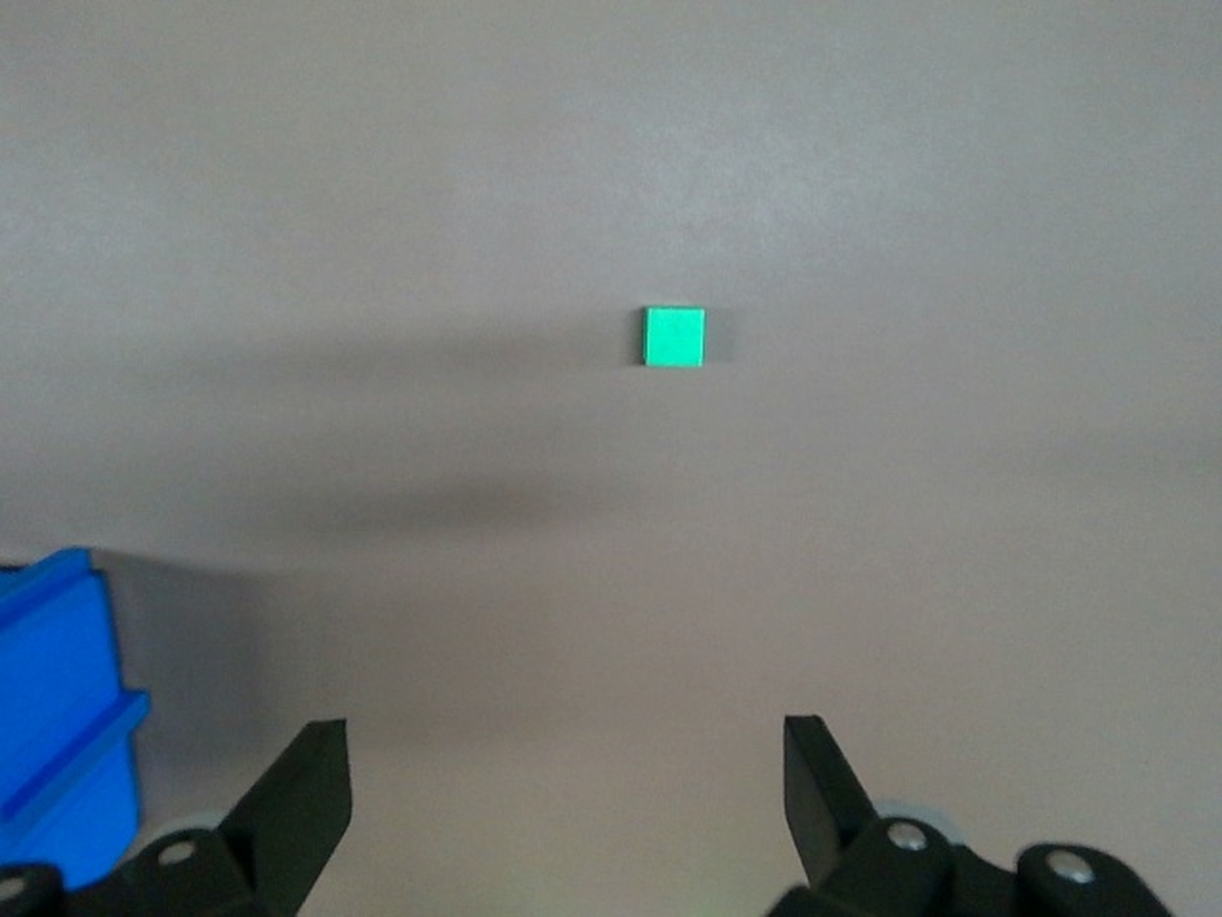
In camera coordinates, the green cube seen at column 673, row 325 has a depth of 0.462 m.
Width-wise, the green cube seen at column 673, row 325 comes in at 0.037 m.
